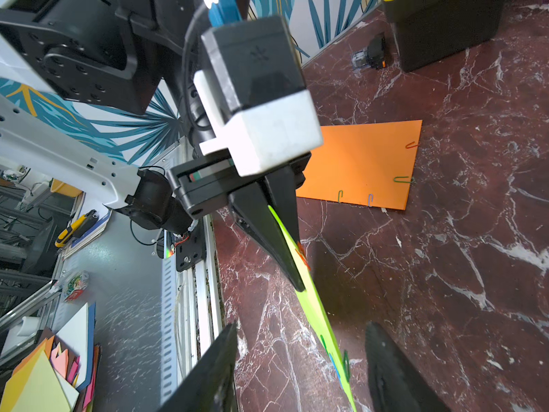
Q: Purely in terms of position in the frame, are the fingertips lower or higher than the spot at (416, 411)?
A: Higher.
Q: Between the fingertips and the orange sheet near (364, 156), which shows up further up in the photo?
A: The orange sheet near (364, 156).
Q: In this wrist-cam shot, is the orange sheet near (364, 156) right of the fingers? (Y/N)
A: Y.
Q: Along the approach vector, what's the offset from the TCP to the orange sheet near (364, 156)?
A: 32.1 cm.
